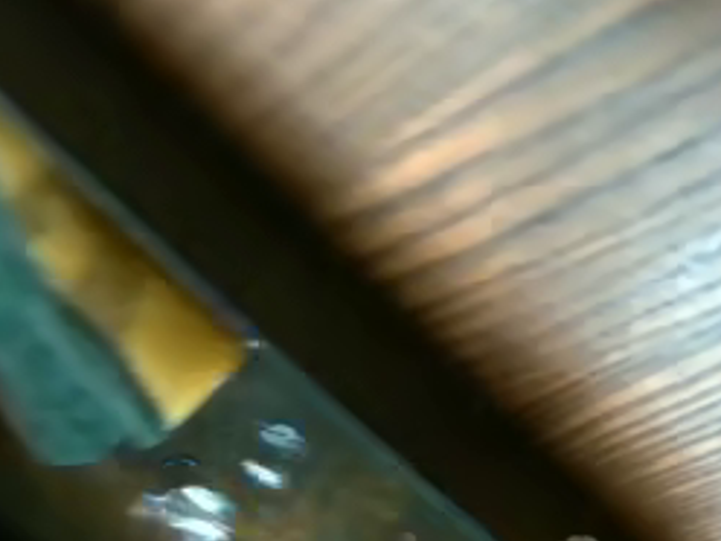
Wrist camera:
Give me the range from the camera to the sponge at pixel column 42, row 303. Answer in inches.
Close to 8.1 inches.

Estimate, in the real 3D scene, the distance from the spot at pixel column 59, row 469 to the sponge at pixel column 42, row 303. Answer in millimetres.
Somewhere around 100 millimetres.

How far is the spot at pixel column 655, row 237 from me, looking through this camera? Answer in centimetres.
Somewhere near 18.7 centimetres.

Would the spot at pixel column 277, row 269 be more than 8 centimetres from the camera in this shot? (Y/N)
Y.

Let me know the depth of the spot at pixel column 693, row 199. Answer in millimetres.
Looks like 179 millimetres.

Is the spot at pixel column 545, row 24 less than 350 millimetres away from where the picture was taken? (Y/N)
Y.

